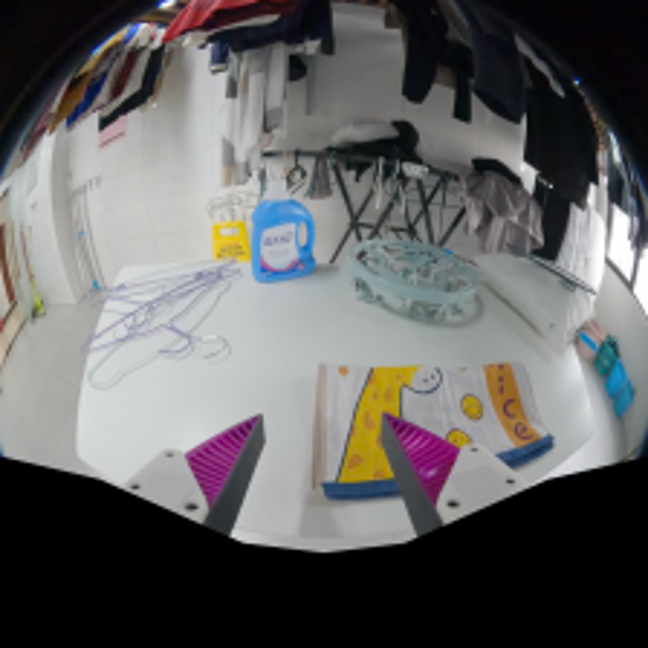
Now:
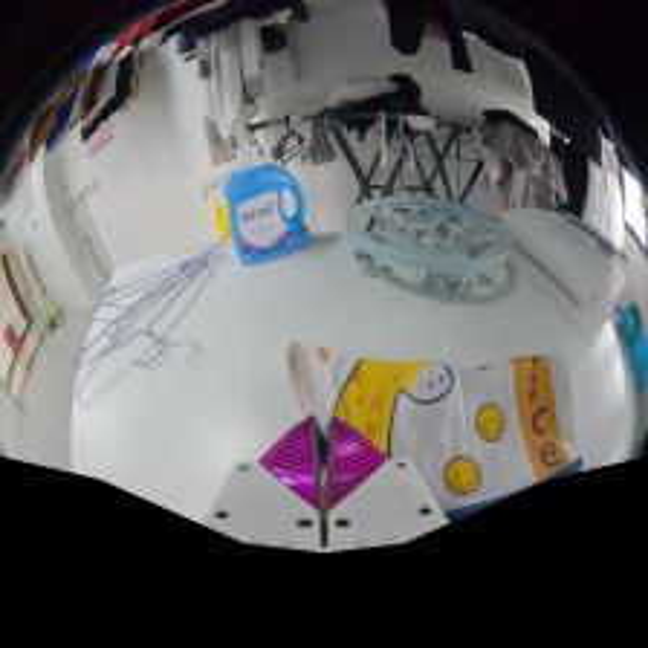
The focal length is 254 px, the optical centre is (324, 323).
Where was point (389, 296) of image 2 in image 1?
[381, 318]
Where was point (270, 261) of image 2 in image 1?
[281, 282]
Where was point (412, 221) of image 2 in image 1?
[400, 260]
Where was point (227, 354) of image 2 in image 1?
[253, 350]
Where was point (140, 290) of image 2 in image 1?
[156, 290]
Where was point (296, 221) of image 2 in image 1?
[306, 250]
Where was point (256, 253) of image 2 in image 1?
[270, 273]
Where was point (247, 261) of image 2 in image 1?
[261, 279]
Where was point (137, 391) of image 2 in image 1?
[164, 376]
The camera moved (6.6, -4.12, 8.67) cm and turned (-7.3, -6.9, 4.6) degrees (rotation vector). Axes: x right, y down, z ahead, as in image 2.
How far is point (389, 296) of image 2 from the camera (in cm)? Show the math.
In image 1: (381, 318)
Lens distortion: small
With the camera's turn undone = (381, 318) rotated by (7.3, 6.9, -4.6) degrees = (413, 279)
Disparity in x = 413 − 389 = 24 px
Pixels from centre = 413 − 324 = 89 px
Depth = (focal length × move right − pixels from centre × move ahead) ÷ disparity = (254 × 6.6 − 89 × 8.67) ÷ 24 = (1676.4 − 771.63) ÷ 24 = 904.77 ÷ 24 = 37.7 cm
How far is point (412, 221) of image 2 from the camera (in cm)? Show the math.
In image 1: (400, 260)
Lens distortion: too large to triangulate
Estimated depth ≈ 45.9 cm
